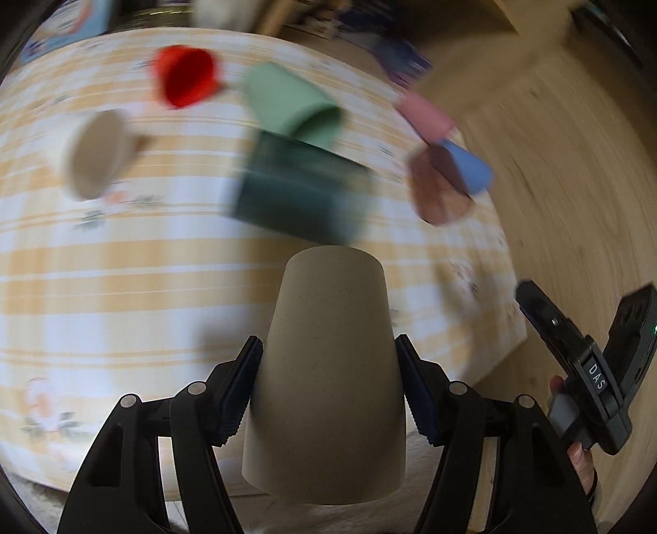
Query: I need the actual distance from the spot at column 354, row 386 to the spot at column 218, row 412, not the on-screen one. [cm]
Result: 4.6 cm
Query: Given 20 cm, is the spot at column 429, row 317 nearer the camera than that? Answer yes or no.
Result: no
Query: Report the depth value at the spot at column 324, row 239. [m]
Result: 0.185 m
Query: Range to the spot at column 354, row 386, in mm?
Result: 79 mm
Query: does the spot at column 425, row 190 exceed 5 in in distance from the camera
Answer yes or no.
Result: yes
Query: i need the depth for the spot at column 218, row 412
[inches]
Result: 2.6 in
